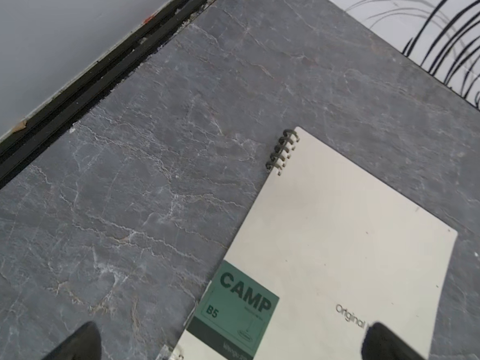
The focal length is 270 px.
Looking at the image, is the cream notebook situated on the gripper's left or right?
Options: left | right
Answer: right
Along the gripper's forward direction, how far do the fingertips have left to the cream notebook?
Options: 12.5 centimetres | 22.3 centimetres
Answer: 12.5 centimetres
